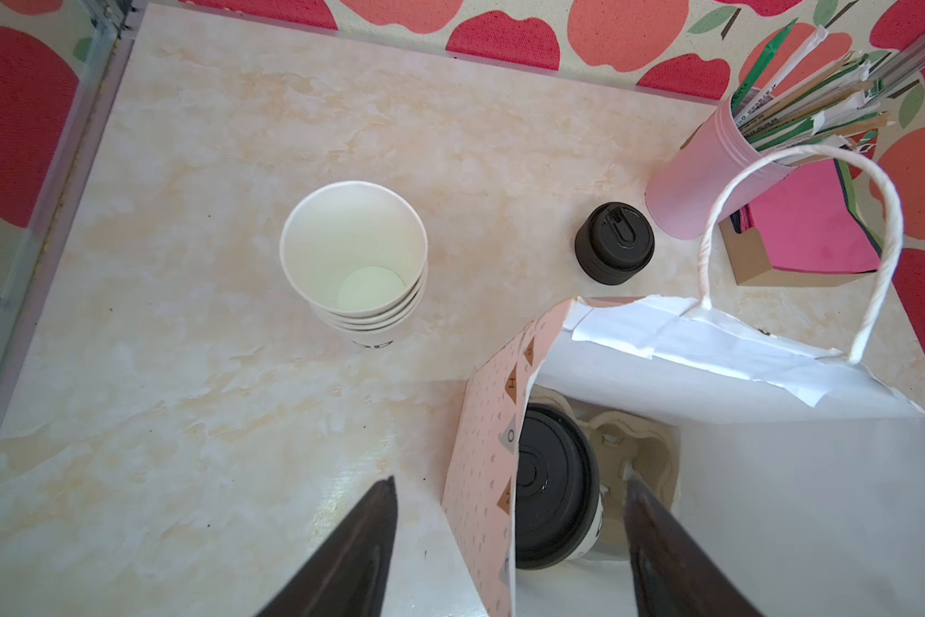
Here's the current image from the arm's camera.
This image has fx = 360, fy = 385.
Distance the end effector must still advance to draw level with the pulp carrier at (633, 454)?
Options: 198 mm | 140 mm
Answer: 198 mm
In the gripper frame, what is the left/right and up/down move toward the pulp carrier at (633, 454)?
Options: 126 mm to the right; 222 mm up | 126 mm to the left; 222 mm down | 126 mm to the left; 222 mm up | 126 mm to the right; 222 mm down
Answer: 126 mm to the right; 222 mm down
